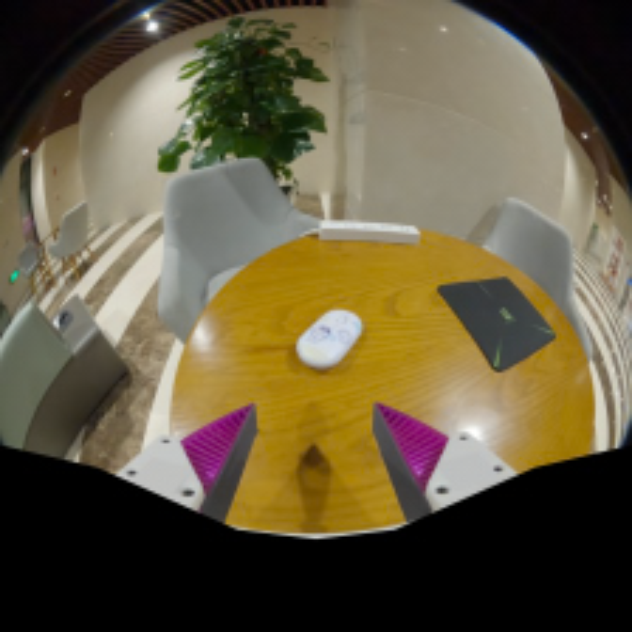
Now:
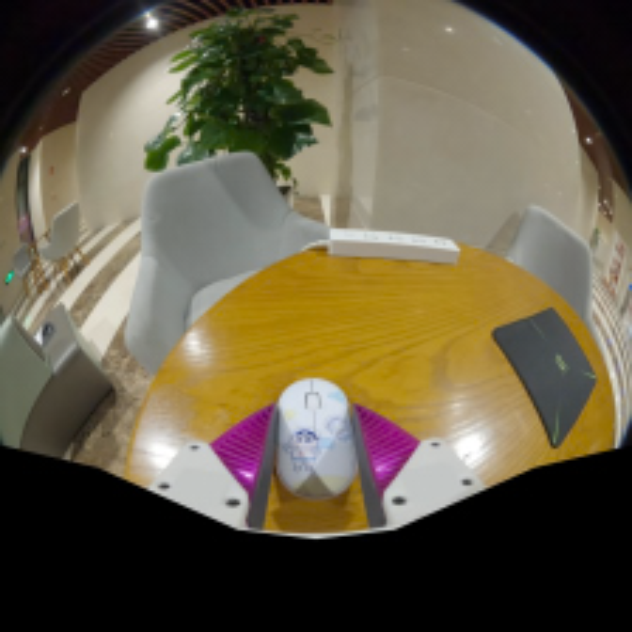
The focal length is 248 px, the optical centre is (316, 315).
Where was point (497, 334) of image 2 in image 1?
[442, 289]
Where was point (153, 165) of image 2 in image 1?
[165, 167]
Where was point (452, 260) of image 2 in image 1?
[414, 241]
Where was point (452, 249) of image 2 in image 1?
[413, 233]
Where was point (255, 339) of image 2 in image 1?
[269, 289]
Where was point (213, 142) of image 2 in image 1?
[223, 148]
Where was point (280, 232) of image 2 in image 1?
[283, 227]
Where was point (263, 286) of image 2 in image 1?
[274, 259]
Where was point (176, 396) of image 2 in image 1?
[217, 322]
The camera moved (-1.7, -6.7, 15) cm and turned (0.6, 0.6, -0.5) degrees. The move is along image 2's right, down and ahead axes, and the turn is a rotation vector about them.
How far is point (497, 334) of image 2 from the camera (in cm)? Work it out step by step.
Same point in image 1: (442, 289)
Lens distortion: too large to triangulate
Depth by eye ≈ 26.6 cm
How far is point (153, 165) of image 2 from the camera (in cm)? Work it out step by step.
Same point in image 1: (165, 167)
Lens distortion: too large to triangulate
Depth by eye ≈ 100.4 cm
